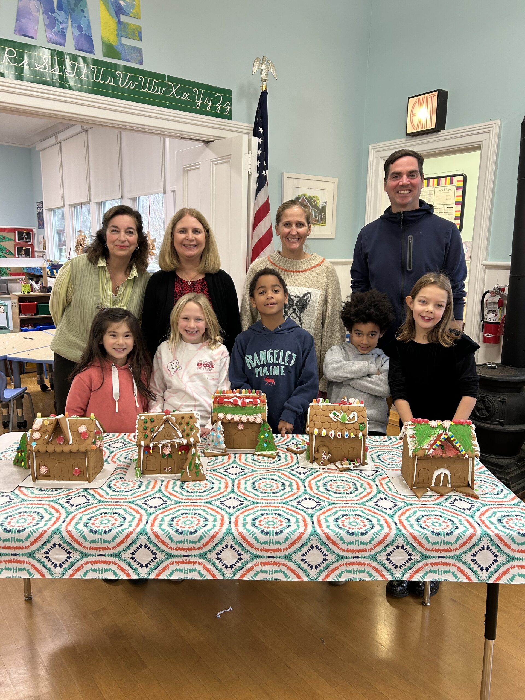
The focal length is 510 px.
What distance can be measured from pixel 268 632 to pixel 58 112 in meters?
2.93

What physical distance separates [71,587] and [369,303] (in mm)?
1649

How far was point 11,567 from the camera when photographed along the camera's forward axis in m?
1.22

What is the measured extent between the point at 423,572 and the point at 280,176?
11.4 feet

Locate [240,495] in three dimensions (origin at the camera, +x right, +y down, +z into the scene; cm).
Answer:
(-6, 39, 135)

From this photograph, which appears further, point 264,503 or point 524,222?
point 524,222

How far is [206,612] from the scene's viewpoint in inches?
74.7

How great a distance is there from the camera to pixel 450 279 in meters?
2.27

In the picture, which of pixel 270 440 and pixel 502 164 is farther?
pixel 502 164

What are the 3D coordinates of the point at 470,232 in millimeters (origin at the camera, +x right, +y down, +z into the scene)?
(2343, -1317, 5703)

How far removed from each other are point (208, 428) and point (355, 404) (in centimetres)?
54

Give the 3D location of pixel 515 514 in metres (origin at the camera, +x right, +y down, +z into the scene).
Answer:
(0.64, 0.41, 1.28)

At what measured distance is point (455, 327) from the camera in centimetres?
211

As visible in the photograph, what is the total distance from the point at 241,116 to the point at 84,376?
2649 mm

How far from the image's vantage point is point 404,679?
1.58 meters

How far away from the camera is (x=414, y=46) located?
4008 mm

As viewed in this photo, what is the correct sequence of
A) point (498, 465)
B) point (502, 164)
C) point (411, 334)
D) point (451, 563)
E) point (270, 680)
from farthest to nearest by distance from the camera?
point (502, 164), point (498, 465), point (411, 334), point (270, 680), point (451, 563)

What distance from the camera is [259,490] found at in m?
1.38

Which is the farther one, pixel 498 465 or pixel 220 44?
pixel 220 44

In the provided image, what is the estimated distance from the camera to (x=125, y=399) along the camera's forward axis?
1.92m

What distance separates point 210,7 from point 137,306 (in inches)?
97.5

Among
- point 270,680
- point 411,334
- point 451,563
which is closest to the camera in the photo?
point 451,563

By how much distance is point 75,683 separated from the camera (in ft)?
5.08
